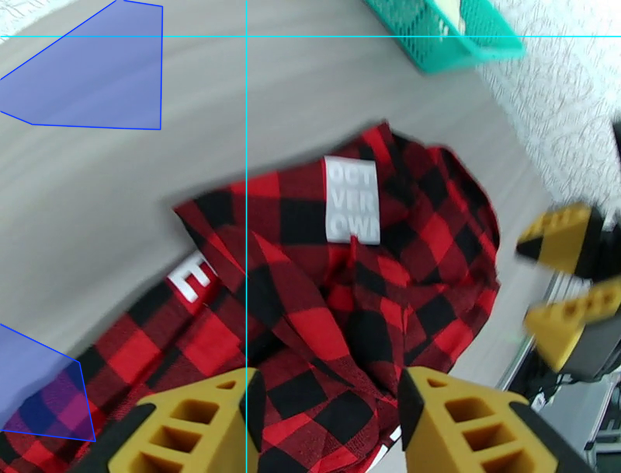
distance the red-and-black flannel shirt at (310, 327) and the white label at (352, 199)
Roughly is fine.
5 inches.

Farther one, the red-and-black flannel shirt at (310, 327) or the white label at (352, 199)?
The white label.

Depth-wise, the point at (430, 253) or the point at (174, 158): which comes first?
The point at (174, 158).

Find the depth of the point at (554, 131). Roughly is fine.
20 inches.

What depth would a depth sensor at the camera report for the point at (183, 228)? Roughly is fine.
9 inches.

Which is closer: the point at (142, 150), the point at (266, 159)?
The point at (142, 150).

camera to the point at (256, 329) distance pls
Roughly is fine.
9 inches.

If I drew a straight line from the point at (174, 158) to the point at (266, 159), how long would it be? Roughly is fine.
3 inches.

